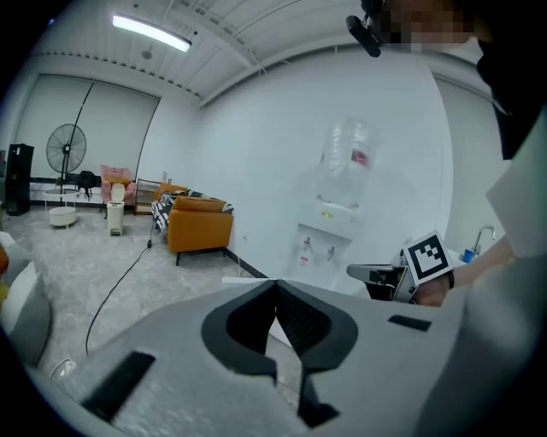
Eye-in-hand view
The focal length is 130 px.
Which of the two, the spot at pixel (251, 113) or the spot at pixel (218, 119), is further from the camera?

Out of the spot at pixel (251, 113) and the spot at pixel (218, 119), the one further from the camera is the spot at pixel (218, 119).

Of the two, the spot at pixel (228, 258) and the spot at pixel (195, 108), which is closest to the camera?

When the spot at pixel (228, 258) and the spot at pixel (195, 108) are compared by distance to the camera, the closer is the spot at pixel (228, 258).

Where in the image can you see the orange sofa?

(200, 226)

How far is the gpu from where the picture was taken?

I can't tell, because I don't see any gpu.

